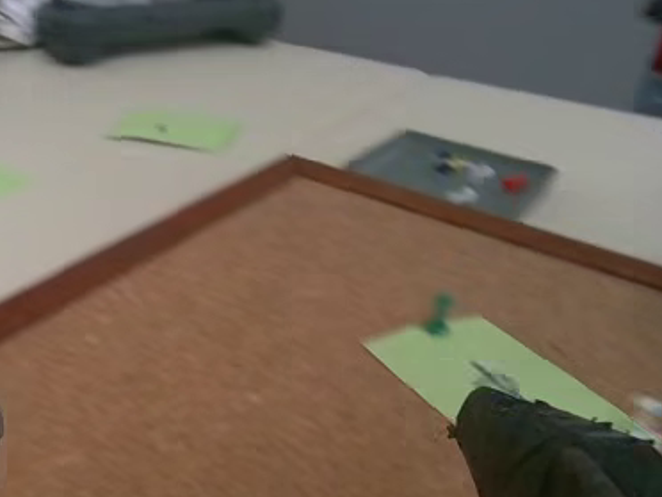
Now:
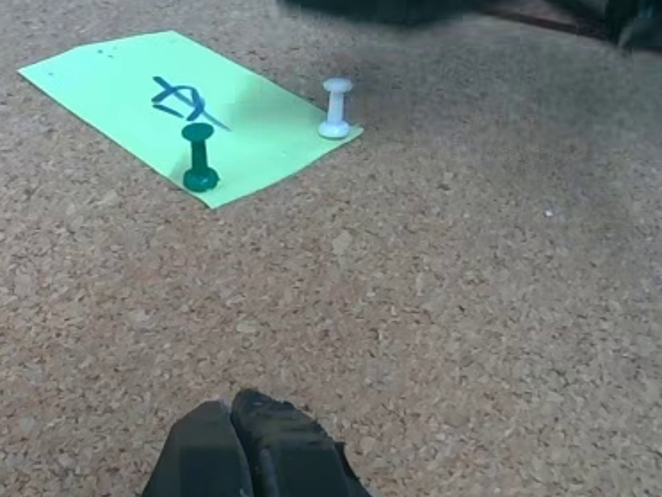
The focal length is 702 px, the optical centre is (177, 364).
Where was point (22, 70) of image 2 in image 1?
[364, 342]
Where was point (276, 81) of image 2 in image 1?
[577, 376]
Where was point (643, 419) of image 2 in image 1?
out of view
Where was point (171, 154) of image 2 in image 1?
hidden
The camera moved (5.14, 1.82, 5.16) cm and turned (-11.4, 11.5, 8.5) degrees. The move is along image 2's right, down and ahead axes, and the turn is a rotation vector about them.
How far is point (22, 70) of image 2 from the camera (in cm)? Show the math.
Same point in image 1: (364, 342)
Lens distortion: small
With the camera's turn undone = (364, 342) rotated by (11.4, -11.5, -8.5) degrees = (207, 185)
Shift in x = 207 - 22 = 185 px
Pixels from centre = 207 - 177 = 30 px
Depth = (focal length × move right - pixels from centre × move ahead) / shift = (702 × 5.14 - 30 × 5.16) / 185 = (3608.28 - 154.8) / 185 = 3453.48 / 185 = 18.7 cm
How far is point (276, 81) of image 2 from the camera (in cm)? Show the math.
Same point in image 1: (577, 376)
Lens distortion: small
With the camera's turn undone = (577, 376) rotated by (11.4, -11.5, -8.5) degrees = (402, 194)
Shift in x = 402 - 276 = 126 px
Pixels from centre = 402 - 177 = 225 px
Depth = (focal length × move right - pixels from centre × move ahead) / shift = (702 × 5.14 - 225 × 5.16) / 126 = (3608.28 - 1161) / 126 = 2447.28 / 126 = 19.4 cm
